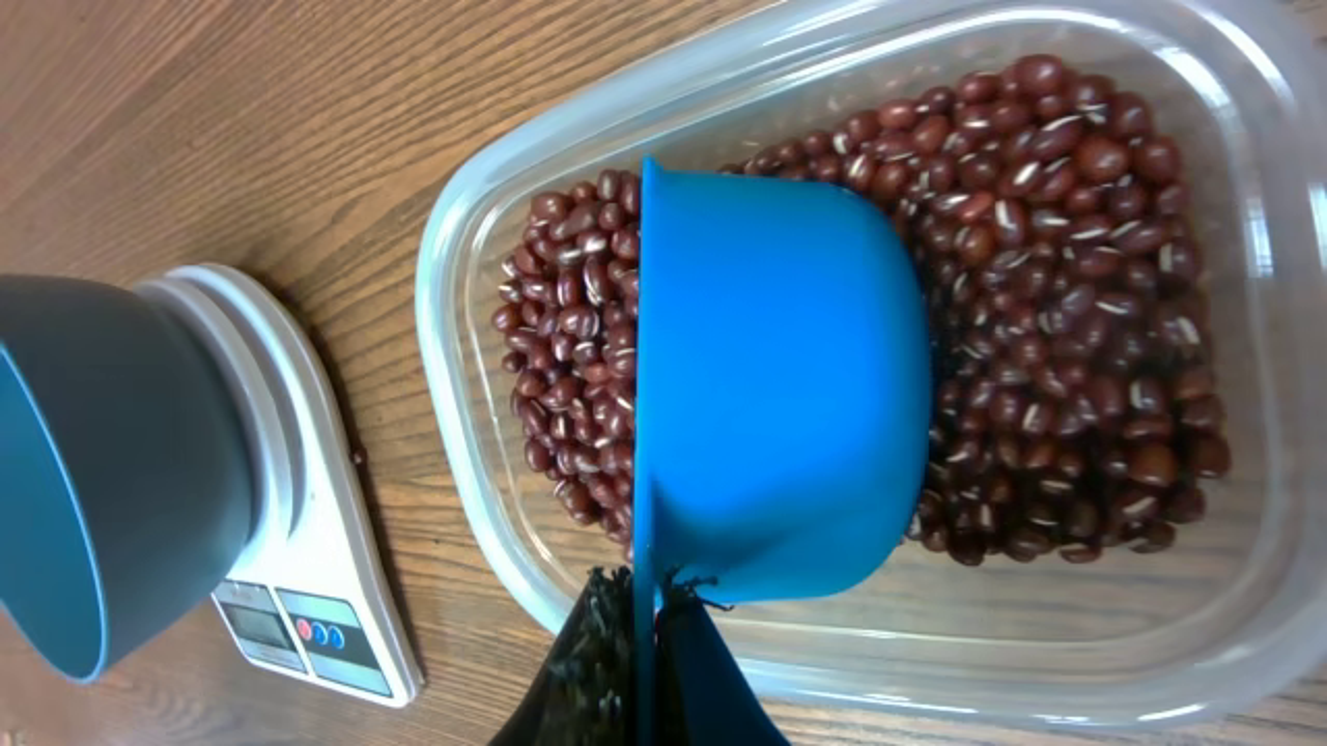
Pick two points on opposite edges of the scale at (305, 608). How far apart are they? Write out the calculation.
Real size ≈ 21.8 cm
Edge pixels: (201, 265), (333, 689)
Size in the image = √((333 - 201)² + (689 - 265)²) = 444 px
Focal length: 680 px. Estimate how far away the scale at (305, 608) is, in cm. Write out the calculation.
Distance from the camera = focal length · real size / size in the image = 680 · 21.8 / 444 = 33.4 cm
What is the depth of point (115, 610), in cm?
22.9
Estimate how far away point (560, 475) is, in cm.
16.6
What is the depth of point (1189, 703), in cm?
9.6
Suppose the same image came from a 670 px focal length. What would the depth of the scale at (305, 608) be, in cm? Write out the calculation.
Distance from the camera = focal length · real size / size in the image = 670 · 21.8 / 444 = 32.9 cm
